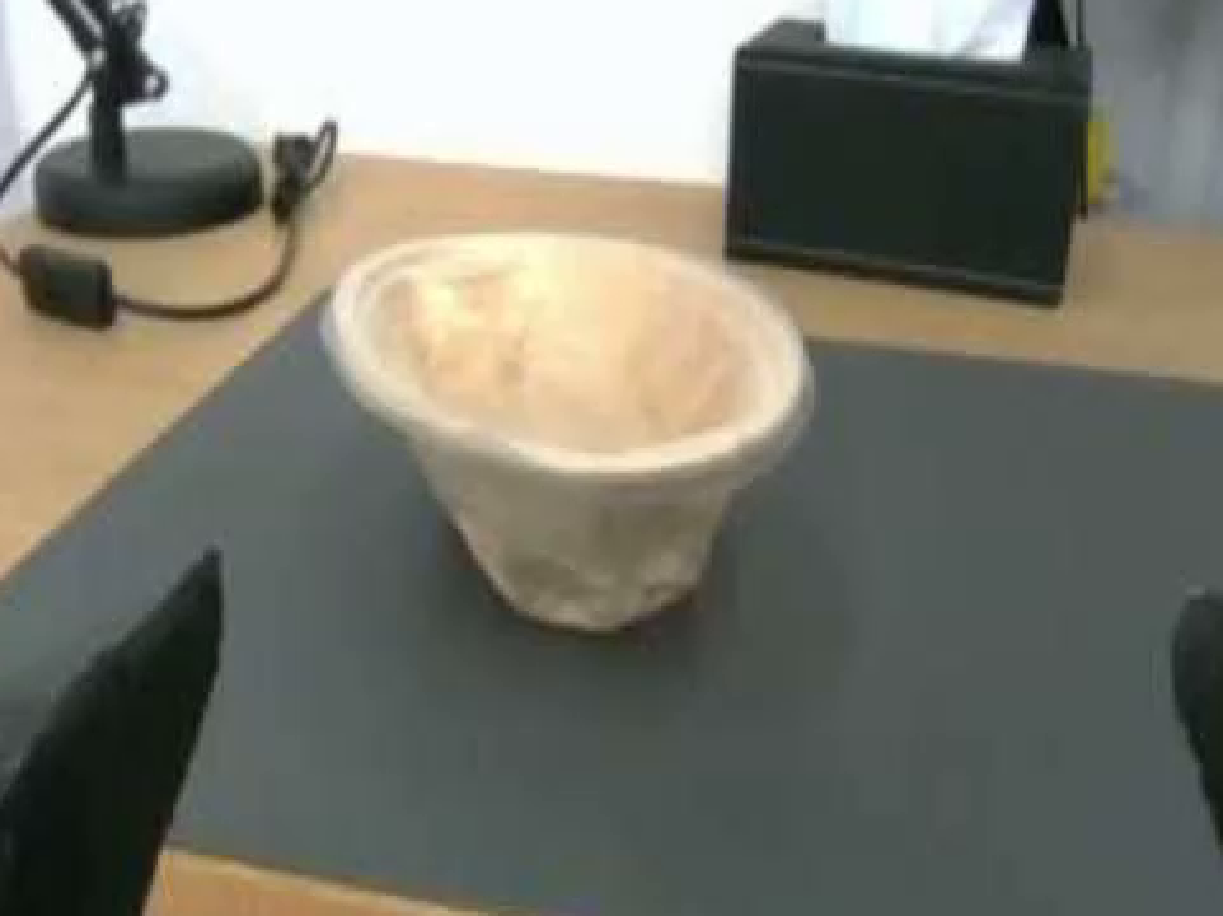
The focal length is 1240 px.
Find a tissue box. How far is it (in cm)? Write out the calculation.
Position in the image: (875, 164)
Opposite edges: (729, 141), (1083, 179)
Size in pixels = √((1083 − 729)² + (179 − 141)²) = 356 px
True size ≈ 19.6 cm
Depth = focal length × true size ÷ size in pixels = 1240 × 19.6 ÷ 356 = 68.3 cm
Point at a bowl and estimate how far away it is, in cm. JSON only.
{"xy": [588, 393], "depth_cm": 49.4}
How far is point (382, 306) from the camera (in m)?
0.458
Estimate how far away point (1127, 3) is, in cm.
277.7
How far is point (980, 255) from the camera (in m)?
0.696
